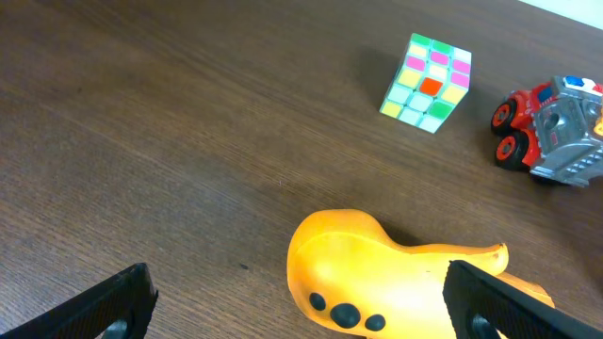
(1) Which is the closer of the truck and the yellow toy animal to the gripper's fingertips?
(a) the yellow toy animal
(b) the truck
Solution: a
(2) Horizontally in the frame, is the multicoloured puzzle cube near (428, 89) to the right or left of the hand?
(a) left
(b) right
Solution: b
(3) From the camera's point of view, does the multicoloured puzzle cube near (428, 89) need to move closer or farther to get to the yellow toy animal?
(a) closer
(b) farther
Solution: a
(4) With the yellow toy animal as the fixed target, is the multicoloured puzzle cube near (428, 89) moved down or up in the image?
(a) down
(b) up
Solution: a
